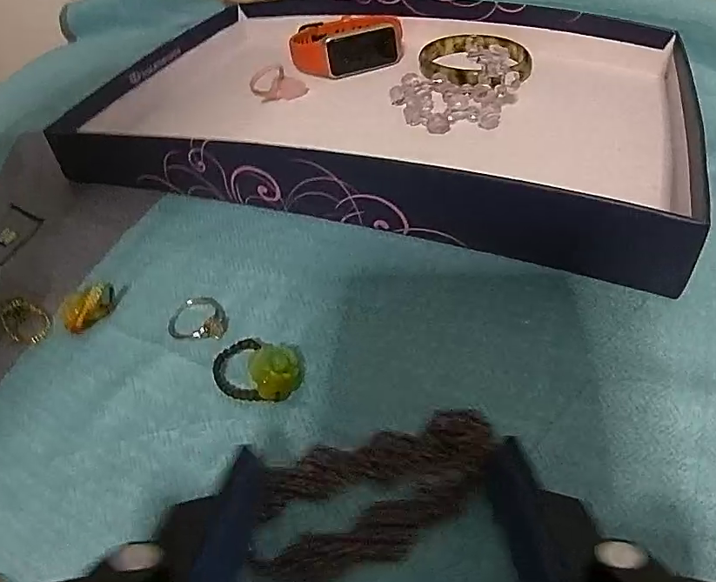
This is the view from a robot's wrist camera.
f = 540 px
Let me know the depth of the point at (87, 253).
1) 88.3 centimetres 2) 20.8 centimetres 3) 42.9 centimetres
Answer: 2)
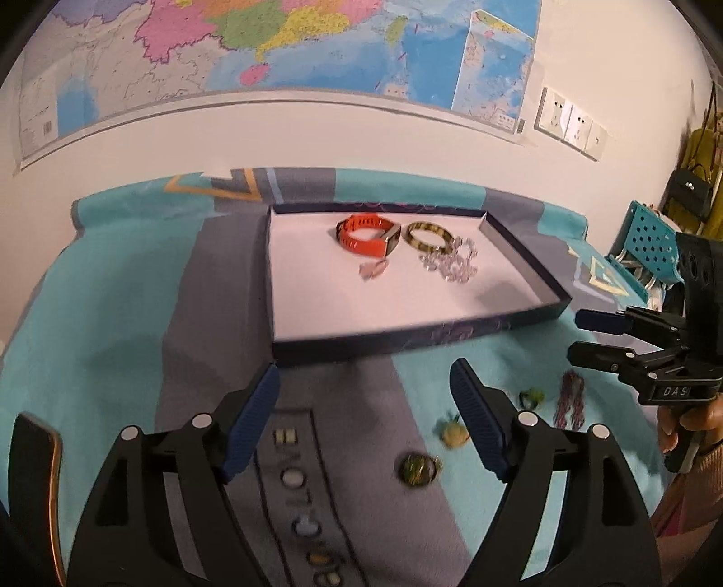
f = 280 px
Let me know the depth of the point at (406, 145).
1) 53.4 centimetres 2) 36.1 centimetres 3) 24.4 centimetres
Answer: 2)
